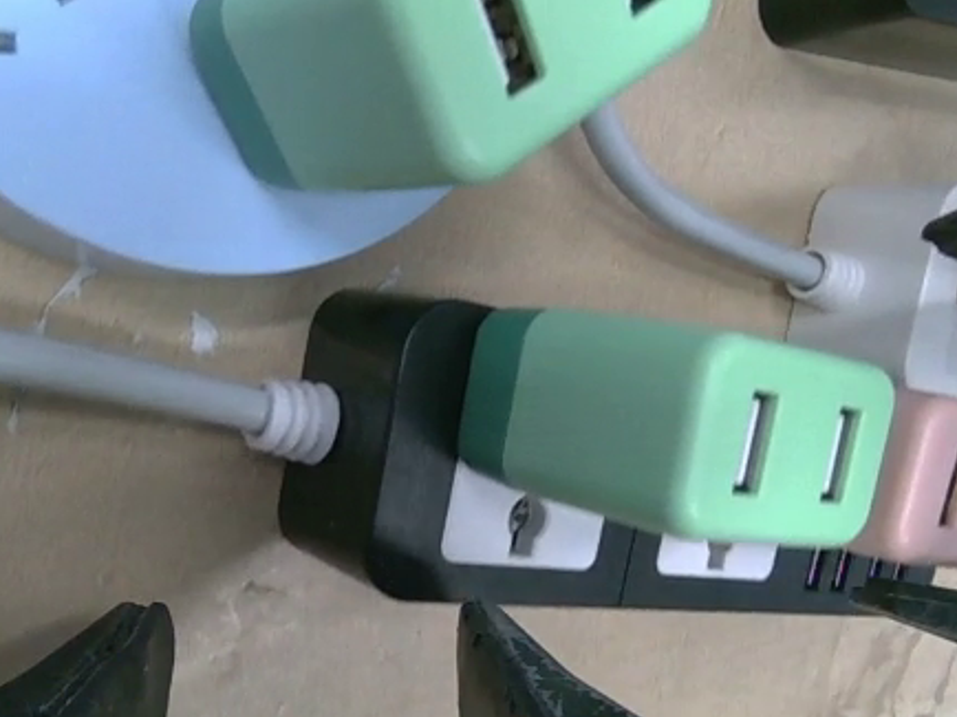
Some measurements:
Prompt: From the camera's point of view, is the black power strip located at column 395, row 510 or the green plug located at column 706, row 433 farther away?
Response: The black power strip.

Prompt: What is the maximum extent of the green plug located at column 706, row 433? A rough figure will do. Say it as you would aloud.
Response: Six centimetres.

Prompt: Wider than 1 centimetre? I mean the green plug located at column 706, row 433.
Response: Yes.

